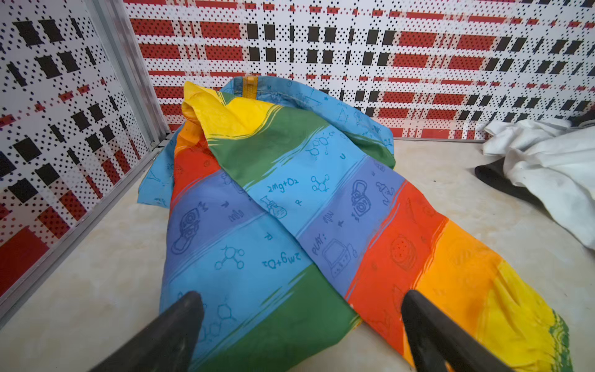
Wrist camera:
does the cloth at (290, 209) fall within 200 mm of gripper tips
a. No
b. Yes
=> b. Yes
